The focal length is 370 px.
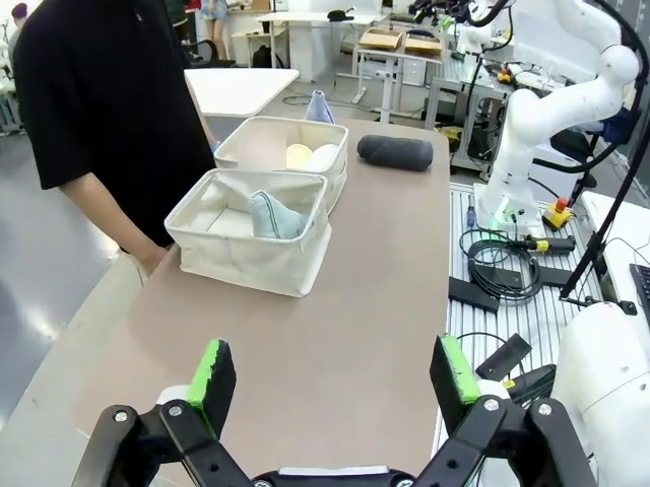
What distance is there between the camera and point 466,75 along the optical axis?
2486 mm

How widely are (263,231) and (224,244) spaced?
0.265 feet

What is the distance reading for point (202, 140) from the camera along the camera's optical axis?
0.884 m

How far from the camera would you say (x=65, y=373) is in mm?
1398

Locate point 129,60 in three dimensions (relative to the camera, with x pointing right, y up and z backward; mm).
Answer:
(-391, 379, -601)

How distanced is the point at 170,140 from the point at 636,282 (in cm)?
129.8

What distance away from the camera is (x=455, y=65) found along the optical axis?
2.705 m

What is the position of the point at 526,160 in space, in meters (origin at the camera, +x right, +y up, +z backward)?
(0.588, 0.253, -0.933)

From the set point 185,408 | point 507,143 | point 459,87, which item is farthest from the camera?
point 459,87

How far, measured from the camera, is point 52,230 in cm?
217.4

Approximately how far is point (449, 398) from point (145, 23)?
2.704 ft

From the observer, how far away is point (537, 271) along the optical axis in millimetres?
894

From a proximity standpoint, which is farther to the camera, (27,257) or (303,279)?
(27,257)

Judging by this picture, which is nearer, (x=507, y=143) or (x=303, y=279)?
(x=303, y=279)

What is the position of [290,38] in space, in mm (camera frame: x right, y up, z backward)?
(-385, 2493, -3861)

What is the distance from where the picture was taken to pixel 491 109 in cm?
283.2

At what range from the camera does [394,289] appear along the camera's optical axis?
0.701 meters

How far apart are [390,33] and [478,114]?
1.041 meters

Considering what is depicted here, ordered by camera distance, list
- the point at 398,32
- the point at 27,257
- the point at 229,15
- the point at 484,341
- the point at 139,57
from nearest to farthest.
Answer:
the point at 139,57, the point at 484,341, the point at 27,257, the point at 398,32, the point at 229,15

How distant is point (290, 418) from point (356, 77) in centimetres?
459.9

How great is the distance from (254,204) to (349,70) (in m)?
4.672

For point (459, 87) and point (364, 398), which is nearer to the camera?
point (364, 398)

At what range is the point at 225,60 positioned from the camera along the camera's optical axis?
13.491ft
